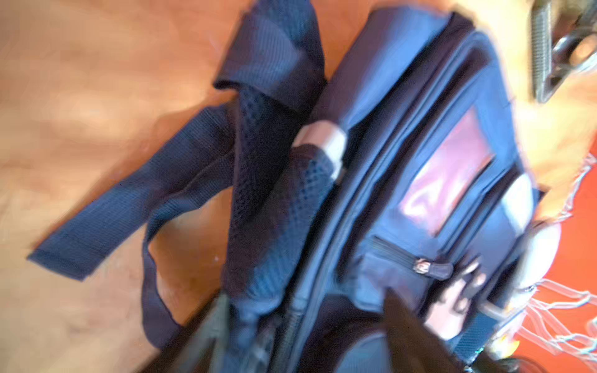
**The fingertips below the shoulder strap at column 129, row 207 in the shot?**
Yes.

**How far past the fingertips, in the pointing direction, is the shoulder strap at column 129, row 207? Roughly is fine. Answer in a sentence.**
The gripper's remaining advance to be level with the shoulder strap at column 129, row 207 is 36 millimeters.

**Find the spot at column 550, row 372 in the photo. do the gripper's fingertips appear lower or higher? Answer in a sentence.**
The gripper's fingertips are higher in the photo.

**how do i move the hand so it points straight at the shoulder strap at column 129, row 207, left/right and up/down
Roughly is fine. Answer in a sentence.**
In the plane normal to the approach direction, the tool must move to align with the shoulder strap at column 129, row 207 by 94 millimeters to the left and 24 millimeters up.

